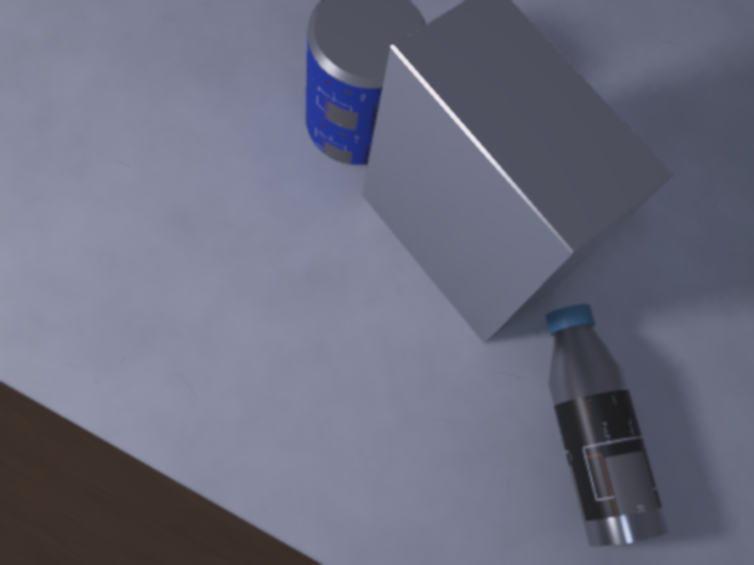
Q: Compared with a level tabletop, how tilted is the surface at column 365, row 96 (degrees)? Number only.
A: 90
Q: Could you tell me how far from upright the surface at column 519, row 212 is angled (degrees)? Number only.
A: 0
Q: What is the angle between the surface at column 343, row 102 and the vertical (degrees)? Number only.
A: 0
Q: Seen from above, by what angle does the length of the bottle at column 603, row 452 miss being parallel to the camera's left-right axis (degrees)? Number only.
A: 79
